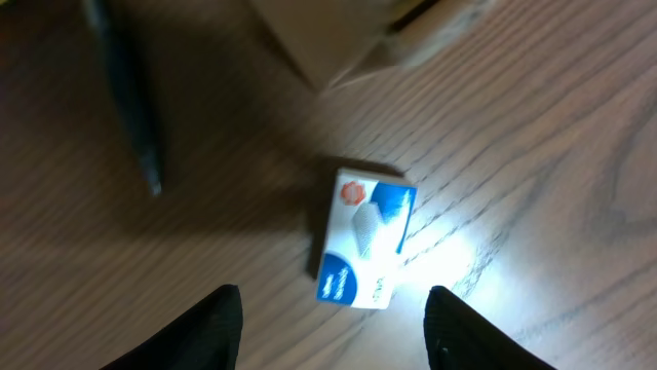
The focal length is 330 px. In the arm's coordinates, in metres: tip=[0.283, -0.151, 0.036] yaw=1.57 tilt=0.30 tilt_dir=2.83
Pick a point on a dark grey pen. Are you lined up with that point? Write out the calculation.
Dark grey pen: at (119, 58)
Going straight down, the gripper lands at: (320, 260)
Gap right in the image ≈ -0.069 m
Gap up in the image ≈ 0.072 m
Image right, in the arm's axes = (cos(yaw), sin(yaw)) = (cos(1.57), sin(1.57)) = (0.001, 1.000)
Image up, in the arm's axes = (-sin(yaw), cos(yaw)) = (-1.000, 0.001)
Move = gap right × image right + gap up × image up = -0.069 × (0.001, 1.000) + 0.072 × (-1.000, 0.001) = (-0.072, -0.069) m
Target = tip + move = (0.283, -0.151) + (-0.072, -0.069) = (0.211, -0.220) m
Distance to move = √((-0.072)² + (-0.069)²) = 0.100 m
Lined up (within 0.02 m)? 0.100 ≥ 0.02, so no
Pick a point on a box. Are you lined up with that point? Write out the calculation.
Box: at (373, 195)
Going straight down, the gripper lands at: (320, 260)
Gap right in the image ≈ 0.019 m
Gap up in the image ≈ 0.025 m
Image right, in the arm's axes = (cos(yaw), sin(yaw)) = (cos(1.57), sin(1.57)) = (0.001, 1.000)
Image up, in the arm's axes = (-sin(yaw), cos(yaw)) = (-1.000, 0.001)
Move = gap right × image right + gap up × image up = 0.019 × (0.001, 1.000) + 0.025 × (-1.000, 0.001) = (-0.025, 0.019) m
Target = tip + move = (0.283, -0.151) + (-0.025, 0.019) = (0.258, -0.132) m
Distance to move = √((-0.025)² + 0.019²) = 0.031 m
Lined up (within 0.02 m)? 0.031 ≥ 0.02, so no
